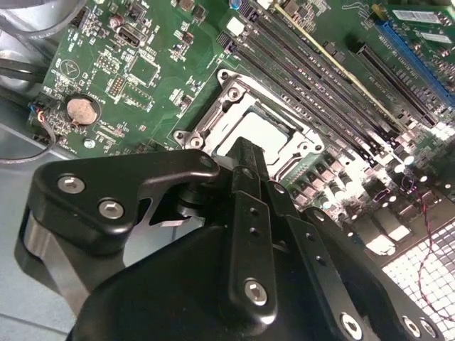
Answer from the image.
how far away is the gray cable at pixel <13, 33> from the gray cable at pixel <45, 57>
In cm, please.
2.3 centimetres
